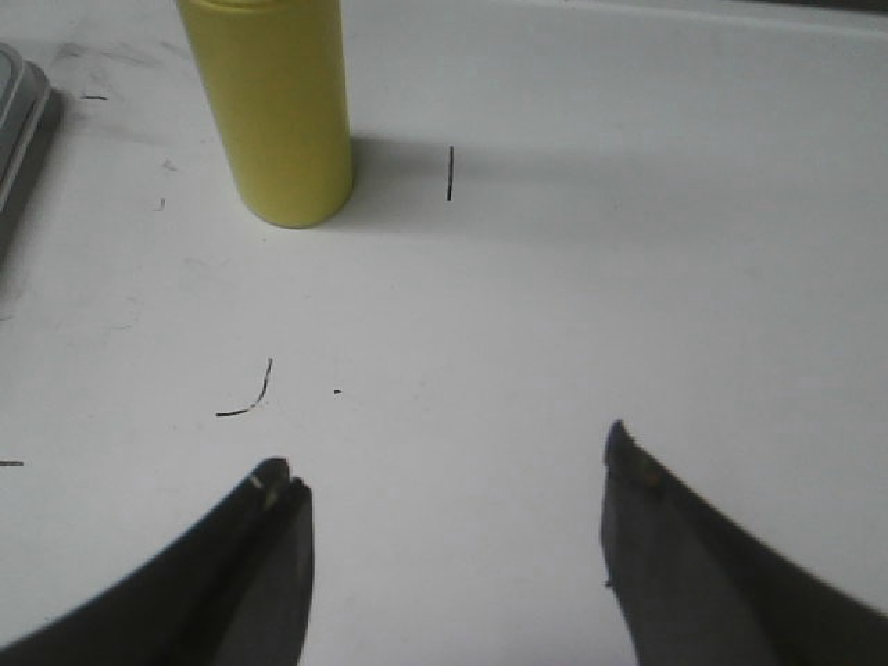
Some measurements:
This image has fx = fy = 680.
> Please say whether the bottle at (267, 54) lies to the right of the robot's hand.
No.
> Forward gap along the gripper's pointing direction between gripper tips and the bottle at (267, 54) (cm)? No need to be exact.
18 cm.
